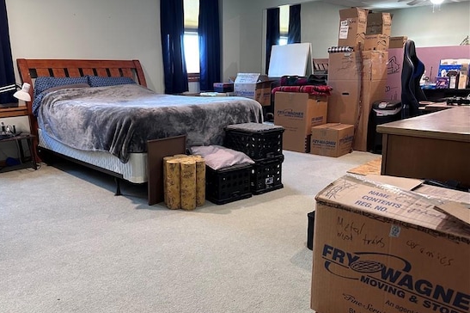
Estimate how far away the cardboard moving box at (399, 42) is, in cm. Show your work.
Endpoints: (389, 40), (407, 40)
Physical size: about 27.0 cm
Size in the image = 407 - 389 = 18 px
Focal length: about 380 px
Depth = focal length * physical size / size in the image = 380 * 27.0 / 18 = 570.0 cm
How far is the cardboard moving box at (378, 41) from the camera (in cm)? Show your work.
Endpoints: (363, 42), (389, 42)
Physical size: about 34.2 cm
Size in the image = 389 - 363 = 26 px
Depth = focal length * physical size / size in the image = 380 * 34.2 / 26 = 499.8 cm
